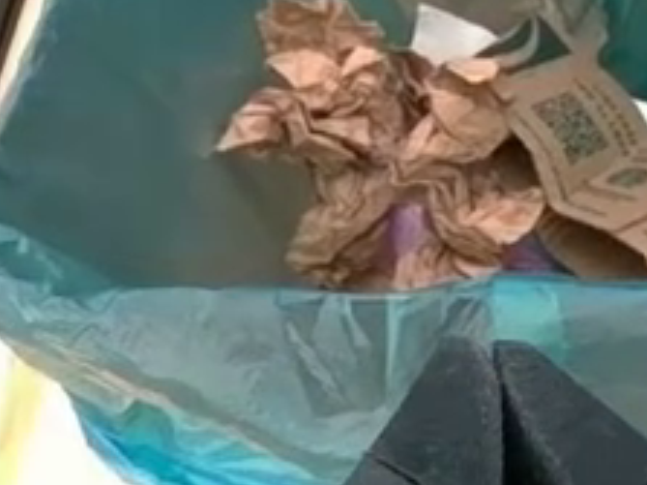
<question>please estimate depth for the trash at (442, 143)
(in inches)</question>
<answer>12.3</answer>
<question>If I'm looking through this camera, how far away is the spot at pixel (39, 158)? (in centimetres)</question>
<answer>21.2</answer>
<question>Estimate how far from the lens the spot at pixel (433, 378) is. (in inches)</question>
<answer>3.6</answer>
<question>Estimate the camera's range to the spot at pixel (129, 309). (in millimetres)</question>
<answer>170</answer>
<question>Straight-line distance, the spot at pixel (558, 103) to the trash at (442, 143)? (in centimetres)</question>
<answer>4.5</answer>
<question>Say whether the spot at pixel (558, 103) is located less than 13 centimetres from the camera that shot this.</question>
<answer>nope</answer>
